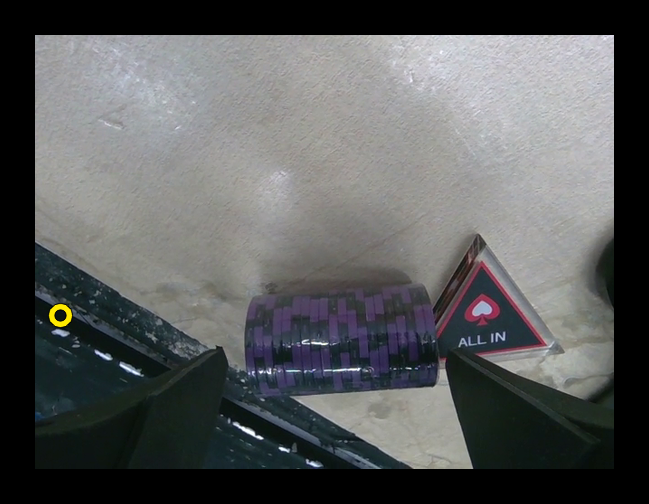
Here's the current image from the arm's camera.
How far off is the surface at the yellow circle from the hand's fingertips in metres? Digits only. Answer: 0.131
